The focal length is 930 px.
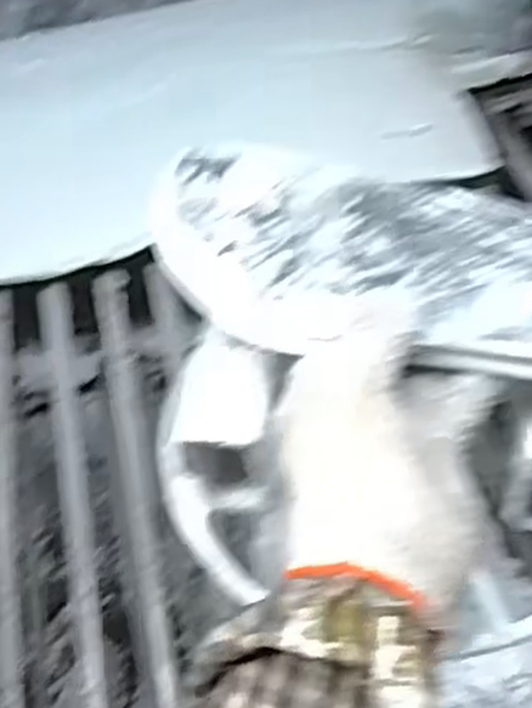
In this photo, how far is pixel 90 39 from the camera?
1.493 metres

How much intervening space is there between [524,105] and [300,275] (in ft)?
2.985

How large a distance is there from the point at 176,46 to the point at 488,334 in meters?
1.152

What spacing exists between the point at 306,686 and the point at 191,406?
0.631 feet

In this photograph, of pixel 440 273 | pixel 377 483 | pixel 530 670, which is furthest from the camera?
pixel 530 670

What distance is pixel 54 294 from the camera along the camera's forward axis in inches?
42.70

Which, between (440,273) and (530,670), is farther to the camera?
(530,670)

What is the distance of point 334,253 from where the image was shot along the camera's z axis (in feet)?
1.426

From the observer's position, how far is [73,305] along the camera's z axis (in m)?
1.076

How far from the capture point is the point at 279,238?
0.437 metres

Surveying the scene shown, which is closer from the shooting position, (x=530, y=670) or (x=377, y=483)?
(x=377, y=483)

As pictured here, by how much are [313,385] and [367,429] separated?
0.049 meters

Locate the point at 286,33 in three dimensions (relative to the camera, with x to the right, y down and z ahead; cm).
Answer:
(3.0, -47.4, 139.7)

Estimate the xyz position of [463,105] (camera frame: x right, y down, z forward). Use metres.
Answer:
(0.235, -0.296, 1.123)

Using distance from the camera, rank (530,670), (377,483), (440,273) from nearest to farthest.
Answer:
(377,483) → (440,273) → (530,670)

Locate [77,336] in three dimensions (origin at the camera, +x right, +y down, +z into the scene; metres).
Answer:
(-0.216, -0.019, 1.061)

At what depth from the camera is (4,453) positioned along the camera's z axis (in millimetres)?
960

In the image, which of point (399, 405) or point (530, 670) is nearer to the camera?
point (399, 405)

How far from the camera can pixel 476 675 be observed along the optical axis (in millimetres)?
620

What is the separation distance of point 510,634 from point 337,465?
0.568 ft

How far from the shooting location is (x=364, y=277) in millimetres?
427

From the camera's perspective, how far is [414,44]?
1.261 meters

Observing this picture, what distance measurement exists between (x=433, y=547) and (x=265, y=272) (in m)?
0.152
